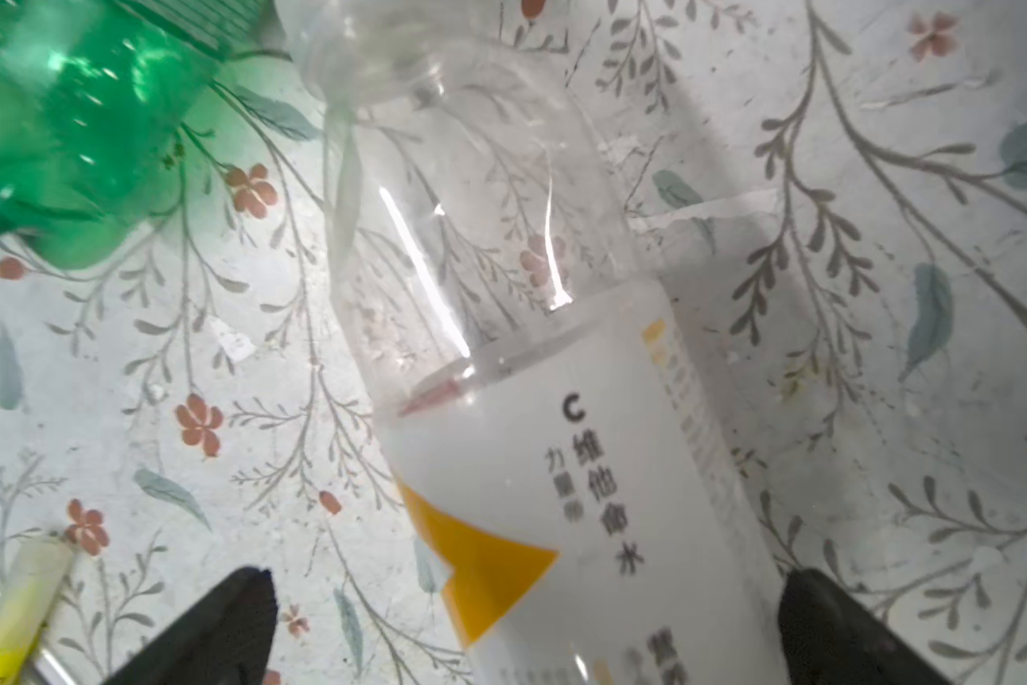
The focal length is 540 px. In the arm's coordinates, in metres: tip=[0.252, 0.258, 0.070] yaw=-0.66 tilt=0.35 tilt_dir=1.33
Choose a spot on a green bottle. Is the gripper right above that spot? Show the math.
Green bottle: pixel (28, 77)
Spot straight below the gripper: (523, 600)
Offset right in the image ≈ -0.106 m
Offset up in the image ≈ 0.090 m
Image right, in the arm's axes = (cos(yaw), sin(yaw)) = (cos(-0.66), sin(-0.66)) = (0.790, -0.613)
Image up, in the arm's axes = (-sin(yaw), cos(yaw)) = (0.613, 0.790)
Move = offset right * image right + offset up * image up = -0.106 * (0.790, -0.613) + 0.090 * (0.613, 0.790) = (-0.029, 0.136) m
Target = tip + move = (0.252, 0.258) + (-0.029, 0.136) = (0.223, 0.394) m
Length of the move = sqrt((-0.029)^2 + 0.136^2) = 0.139 m
Lined up (within 0.02 m)? 0.139 >= 0.02, so no
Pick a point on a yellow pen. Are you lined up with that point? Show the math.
Yellow pen: pixel (44, 558)
Spot straight below the gripper: (523, 600)
Offset right in the image ≈ -0.174 m
Offset up in the image ≈ -0.045 m (measured in the arm's xy plane; from this camera angle, the point appears above the landing spot)
Image right, in the arm's axes = (cos(yaw), sin(yaw)) = (cos(-0.66), sin(-0.66)) = (0.790, -0.613)
Image up, in the arm's axes = (-sin(yaw), cos(yaw)) = (0.613, 0.790)
Move = offset right * image right + offset up * image up = -0.174 * (0.790, -0.613) + (-0.045) * (0.613, 0.790) = (-0.165, 0.071) m
Target = tip + move = (0.252, 0.258) + (-0.165, 0.071) = (0.087, 0.329) m
Length of the move = sqrt((-0.165)^2 + 0.071^2) = 0.180 m
Lined up (within 0.02 m)? 0.180 >= 0.02, so no
